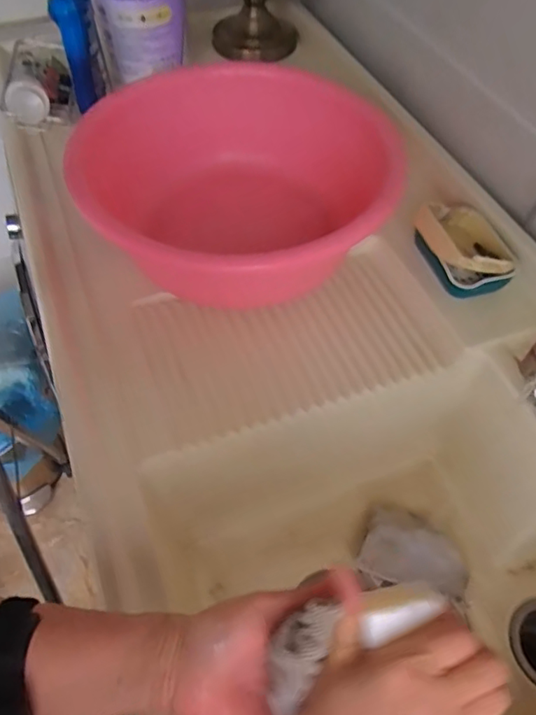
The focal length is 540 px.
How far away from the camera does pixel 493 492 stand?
725 mm

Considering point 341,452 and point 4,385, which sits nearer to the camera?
point 341,452

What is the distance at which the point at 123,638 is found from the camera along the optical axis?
34.0cm

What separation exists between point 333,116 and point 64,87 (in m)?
0.477

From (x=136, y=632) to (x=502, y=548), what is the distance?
1.766ft

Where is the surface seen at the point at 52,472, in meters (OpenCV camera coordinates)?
(-0.605, 0.323, 1.510)

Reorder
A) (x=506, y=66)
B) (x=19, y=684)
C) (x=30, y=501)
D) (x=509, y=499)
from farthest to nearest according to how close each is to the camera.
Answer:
(x=30, y=501) > (x=506, y=66) > (x=509, y=499) > (x=19, y=684)

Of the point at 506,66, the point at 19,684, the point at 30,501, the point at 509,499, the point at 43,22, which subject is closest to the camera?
the point at 19,684

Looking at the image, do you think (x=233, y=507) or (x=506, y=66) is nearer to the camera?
(x=233, y=507)

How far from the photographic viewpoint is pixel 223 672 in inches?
13.21

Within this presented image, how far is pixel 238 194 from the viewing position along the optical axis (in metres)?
0.785

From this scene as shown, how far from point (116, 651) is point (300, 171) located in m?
0.655

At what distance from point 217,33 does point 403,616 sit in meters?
1.141

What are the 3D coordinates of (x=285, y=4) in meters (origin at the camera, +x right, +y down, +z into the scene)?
(0.037, -0.722, 1.101)

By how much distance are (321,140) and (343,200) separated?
9.1cm

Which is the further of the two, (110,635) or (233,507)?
(233,507)

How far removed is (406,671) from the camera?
0.294 m

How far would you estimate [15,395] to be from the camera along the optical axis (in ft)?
3.993

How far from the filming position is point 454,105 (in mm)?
1416

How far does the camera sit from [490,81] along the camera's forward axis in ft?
4.356

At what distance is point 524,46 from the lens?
1.228 meters

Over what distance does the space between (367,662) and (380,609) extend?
0.095 feet

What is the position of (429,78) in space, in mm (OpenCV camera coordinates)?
(418, -725, 1396)
